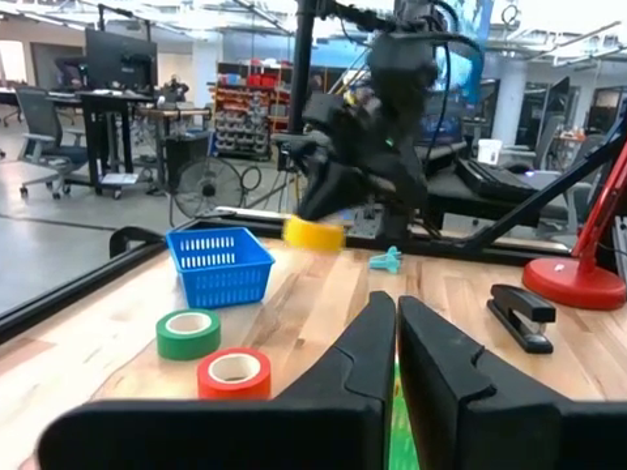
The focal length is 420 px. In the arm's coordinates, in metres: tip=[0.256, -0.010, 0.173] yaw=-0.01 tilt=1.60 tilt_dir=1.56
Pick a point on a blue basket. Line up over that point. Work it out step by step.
Blue basket: pixel (225, 274)
Where the gripper would land: below the image
Gap right in the image: about -0.154 m
Gap up in the image: about 0.353 m
Image right, in the arm's axes = (cos(yaw), sin(yaw)) = (cos(-0.01), sin(-0.01)) = (1.000, -0.010)
Image up, in the arm's axes = (-sin(yaw), cos(yaw)) = (0.010, 1.000)
Move = gap right * image right + gap up * image up = -0.154 * (1.000, -0.010) + 0.353 * (0.010, 1.000) = (-0.150, 0.355) m
Goal = tip + move = (0.256, -0.010) + (-0.150, 0.355) = (0.106, 0.345) m
Length of the move = sqrt((-0.150)^2 + 0.355^2) = 0.385 m
Lined up already (within 0.02 m)? 0.385 >= 0.02, so no
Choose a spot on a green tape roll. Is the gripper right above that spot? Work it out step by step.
Green tape roll: pixel (187, 327)
Where the gripper would land: below the image
Gap right in the image: about -0.173 m
Gap up in the image: about 0.284 m
Image right, in the arm's axes = (cos(yaw), sin(yaw)) = (cos(-0.01), sin(-0.01)) = (1.000, -0.010)
Image up, in the arm's axes = (-sin(yaw), cos(yaw)) = (0.010, 1.000)
Move = gap right * image right + gap up * image up = -0.173 * (1.000, -0.010) + 0.284 * (0.010, 1.000) = (-0.170, 0.286) m
Goal = tip + move = (0.256, -0.010) + (-0.170, 0.286) = (0.086, 0.276) m
Length of the move = sqrt((-0.170)^2 + 0.286^2) = 0.333 m
Lined up (within 0.02 m)? 0.333 >= 0.02, so no
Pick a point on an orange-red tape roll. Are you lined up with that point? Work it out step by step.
Orange-red tape roll: pixel (233, 371)
Where the gripper would land: below the image
Gap right in the image: about -0.107 m
Gap up in the image: about 0.219 m
Image right, in the arm's axes = (cos(yaw), sin(yaw)) = (cos(-0.01), sin(-0.01)) = (1.000, -0.010)
Image up, in the arm's axes = (-sin(yaw), cos(yaw)) = (0.010, 1.000)
Move = gap right * image right + gap up * image up = -0.107 * (1.000, -0.010) + 0.219 * (0.010, 1.000) = (-0.105, 0.220) m
Goal = tip + move = (0.256, -0.010) + (-0.105, 0.220) = (0.151, 0.210) m
Length of the move = sqrt((-0.105)^2 + 0.220^2) = 0.244 m
Lined up (within 0.02 m)? 0.244 >= 0.02, so no
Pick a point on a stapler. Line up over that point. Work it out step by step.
Stapler: pixel (520, 308)
Where the gripper would land: below the image
Gap right in the image: about 0.186 m
Gap up in the image: about 0.332 m
Image right, in the arm's axes = (cos(yaw), sin(yaw)) = (cos(-0.01), sin(-0.01)) = (1.000, -0.010)
Image up, in the arm's axes = (-sin(yaw), cos(yaw)) = (0.010, 1.000)
Move = gap right * image right + gap up * image up = 0.186 * (1.000, -0.010) + 0.332 * (0.010, 1.000) = (0.189, 0.330) m
Goal = tip + move = (0.256, -0.010) + (0.189, 0.330) = (0.445, 0.320) m
Length of the move = sqrt(0.189^2 + 0.330^2) = 0.380 m
Lined up already (within 0.02 m)? 0.380 >= 0.02, so no
